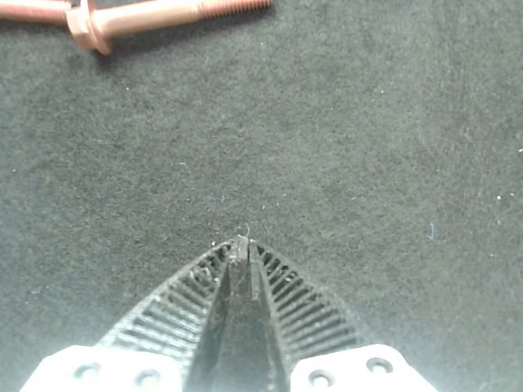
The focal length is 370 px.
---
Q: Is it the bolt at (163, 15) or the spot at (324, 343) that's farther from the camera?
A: bolt at (163, 15)
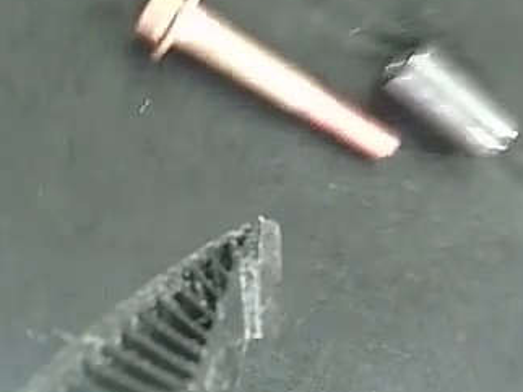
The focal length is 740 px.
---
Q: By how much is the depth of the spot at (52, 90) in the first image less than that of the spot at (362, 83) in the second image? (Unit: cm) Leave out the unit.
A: 5.1
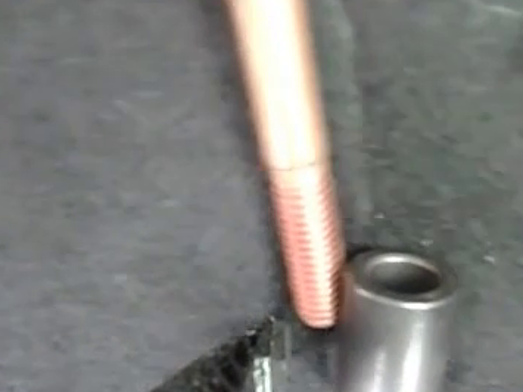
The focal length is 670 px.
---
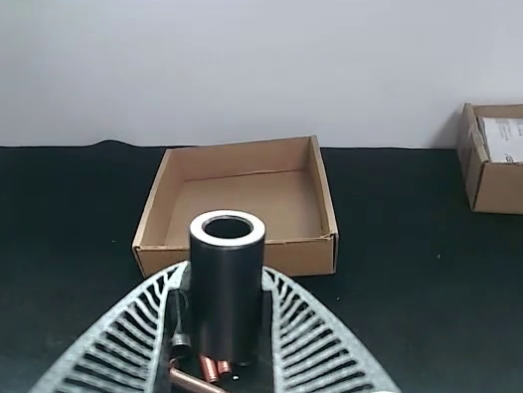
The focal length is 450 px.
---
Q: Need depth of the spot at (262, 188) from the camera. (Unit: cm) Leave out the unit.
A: 47.0
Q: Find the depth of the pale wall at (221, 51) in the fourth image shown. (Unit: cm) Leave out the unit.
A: 46.9
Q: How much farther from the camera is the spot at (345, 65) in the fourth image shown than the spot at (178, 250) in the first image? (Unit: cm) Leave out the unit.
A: 31.7
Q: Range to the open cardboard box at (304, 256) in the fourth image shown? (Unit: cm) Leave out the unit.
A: 34.8
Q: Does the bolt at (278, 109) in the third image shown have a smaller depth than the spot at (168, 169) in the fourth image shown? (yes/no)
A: Yes.
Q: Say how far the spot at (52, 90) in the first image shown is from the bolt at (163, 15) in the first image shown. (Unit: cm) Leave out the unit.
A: 5.4
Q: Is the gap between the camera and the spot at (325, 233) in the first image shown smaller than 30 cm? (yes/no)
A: Yes.
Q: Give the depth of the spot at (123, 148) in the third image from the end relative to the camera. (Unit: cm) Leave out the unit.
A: 19.8
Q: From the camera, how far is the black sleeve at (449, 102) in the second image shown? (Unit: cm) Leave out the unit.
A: 19.9
